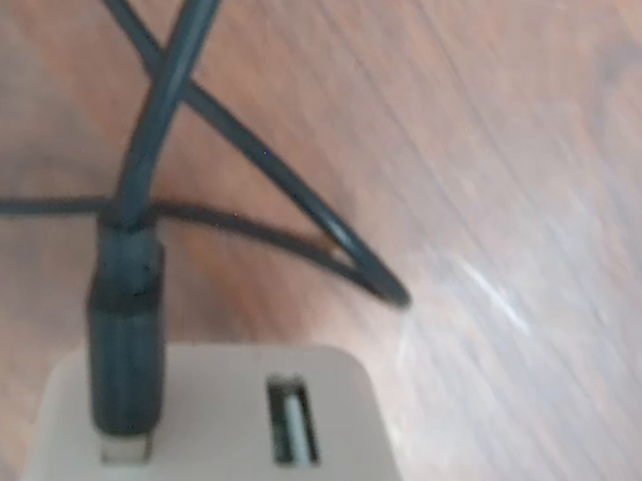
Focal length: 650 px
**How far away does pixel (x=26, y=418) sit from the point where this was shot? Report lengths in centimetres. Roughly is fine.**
I'd estimate 14 cm.

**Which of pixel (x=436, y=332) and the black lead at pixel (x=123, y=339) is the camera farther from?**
Pixel (x=436, y=332), by depth.

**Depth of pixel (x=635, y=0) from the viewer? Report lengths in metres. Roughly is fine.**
Roughly 0.12 m.

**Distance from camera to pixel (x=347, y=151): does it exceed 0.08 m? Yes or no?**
Yes

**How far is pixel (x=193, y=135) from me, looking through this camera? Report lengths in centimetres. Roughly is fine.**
Depth: 12 cm.

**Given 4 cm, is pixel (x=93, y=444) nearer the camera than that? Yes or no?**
No

